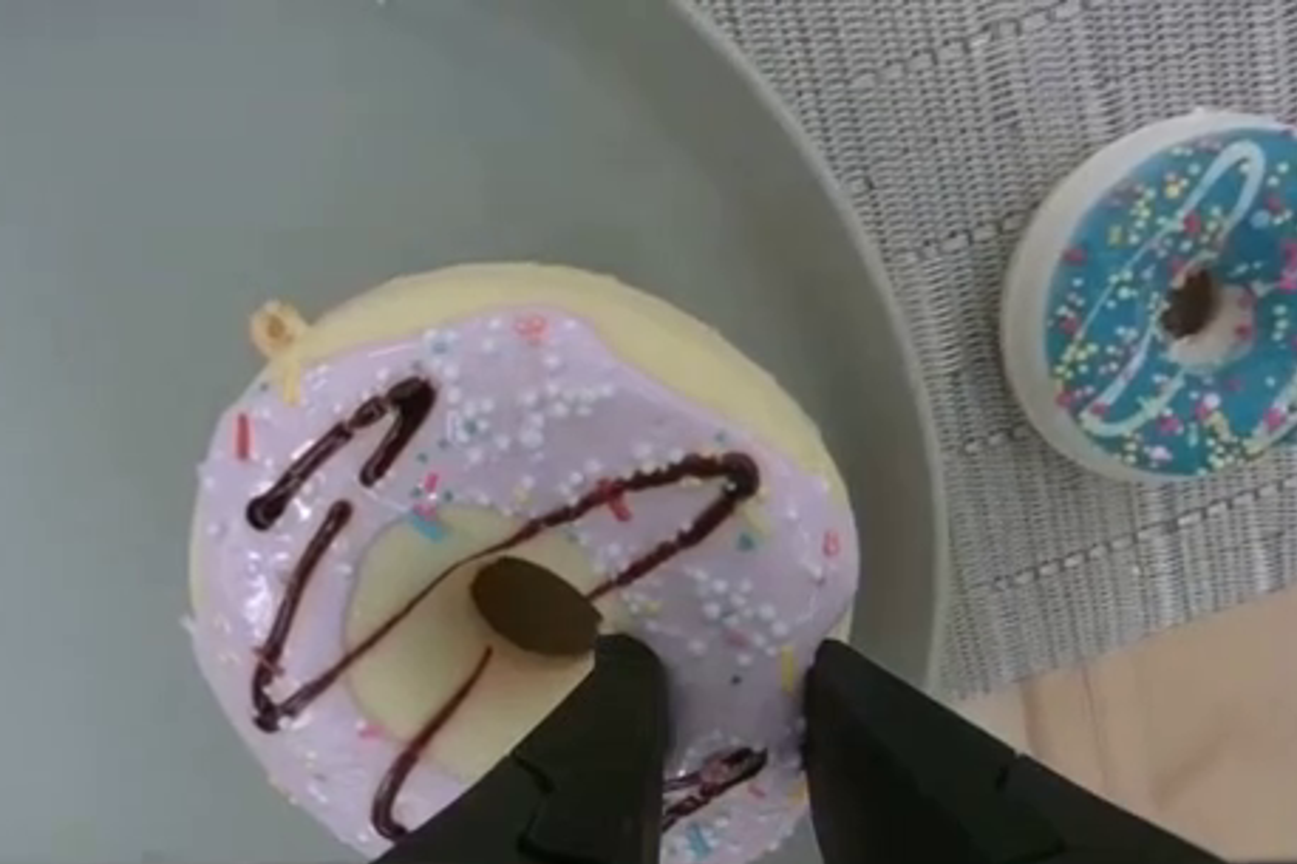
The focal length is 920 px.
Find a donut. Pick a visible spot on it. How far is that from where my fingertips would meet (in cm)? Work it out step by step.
Where the fingertips would meet: at (732, 673), depth ≈ 10.9 cm
Donut: at (505, 415), depth ≈ 9.2 cm
Ahead = object depth - fingertip depth = 9.2 - 10.9 = -1.7 cm
Right of the fingertips ≈ -2.4 cm
Down from the fingertips ≈ -2.9 cm
Total distance = sqrt(ahead^2 + right^2 + down^2) = sqrt((-1.7)^2 + (-2.4)^2 + (-2.9)^2) = 4.1 cm
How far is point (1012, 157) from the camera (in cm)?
12.7
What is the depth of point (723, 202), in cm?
11.5
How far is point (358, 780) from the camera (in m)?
0.110
